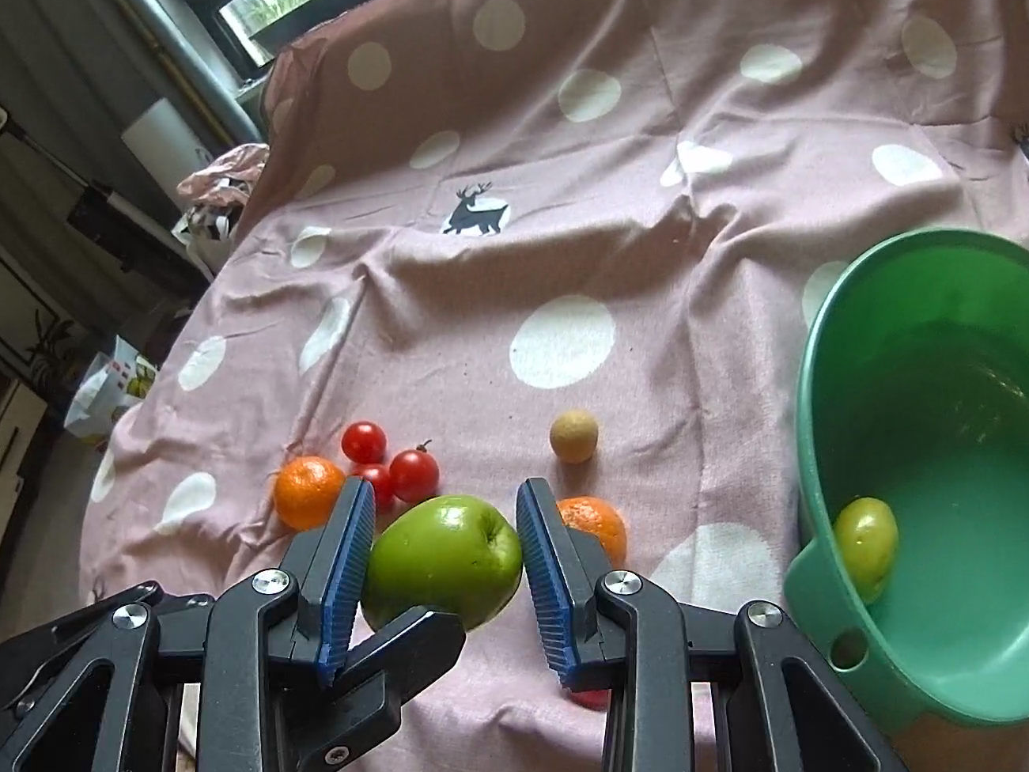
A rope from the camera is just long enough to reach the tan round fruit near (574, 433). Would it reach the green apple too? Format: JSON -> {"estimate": "yes"}
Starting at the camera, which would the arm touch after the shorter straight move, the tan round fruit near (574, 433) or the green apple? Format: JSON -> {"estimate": "the green apple"}
